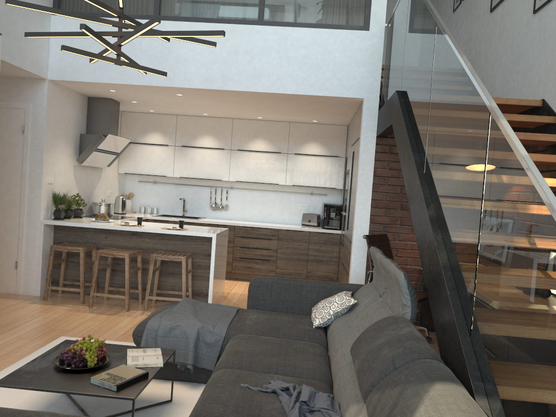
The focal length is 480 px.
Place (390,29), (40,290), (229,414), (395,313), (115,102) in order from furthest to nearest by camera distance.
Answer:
(115,102), (40,290), (390,29), (395,313), (229,414)

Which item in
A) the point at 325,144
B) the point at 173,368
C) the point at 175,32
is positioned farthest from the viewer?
the point at 325,144

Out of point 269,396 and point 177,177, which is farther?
point 177,177

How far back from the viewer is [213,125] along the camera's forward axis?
7.27 m

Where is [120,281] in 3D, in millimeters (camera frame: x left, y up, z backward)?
(1807, -840, -5535)

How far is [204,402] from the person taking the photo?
7.03 ft

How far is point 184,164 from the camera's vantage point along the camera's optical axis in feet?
24.0

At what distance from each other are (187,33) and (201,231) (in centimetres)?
317

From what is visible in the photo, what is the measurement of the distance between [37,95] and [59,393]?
11.7 feet

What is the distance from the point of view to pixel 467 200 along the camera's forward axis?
2145 mm

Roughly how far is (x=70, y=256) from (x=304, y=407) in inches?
169

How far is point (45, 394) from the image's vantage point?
117 inches

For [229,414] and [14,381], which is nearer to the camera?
[229,414]

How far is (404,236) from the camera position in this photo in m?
5.09

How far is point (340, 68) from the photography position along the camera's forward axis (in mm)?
5074

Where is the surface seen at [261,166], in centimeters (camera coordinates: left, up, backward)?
(24, 63, -725)

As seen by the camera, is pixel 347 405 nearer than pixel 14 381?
Yes

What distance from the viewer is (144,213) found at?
764 cm

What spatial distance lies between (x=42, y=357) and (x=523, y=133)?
3.48 m

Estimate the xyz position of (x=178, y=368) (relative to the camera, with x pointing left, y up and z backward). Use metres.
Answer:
(0.68, -1.10, -3.29)

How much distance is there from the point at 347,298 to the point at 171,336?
4.15 feet

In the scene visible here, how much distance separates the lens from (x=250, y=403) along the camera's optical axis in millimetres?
2152

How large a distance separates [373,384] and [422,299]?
267 centimetres
